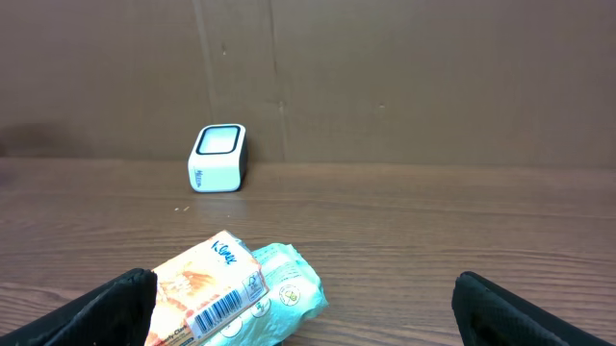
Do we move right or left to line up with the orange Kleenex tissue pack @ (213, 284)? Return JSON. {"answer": "left"}
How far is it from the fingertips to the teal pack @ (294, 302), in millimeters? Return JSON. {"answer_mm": 103}
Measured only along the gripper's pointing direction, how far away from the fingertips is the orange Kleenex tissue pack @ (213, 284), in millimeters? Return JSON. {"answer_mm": 62}
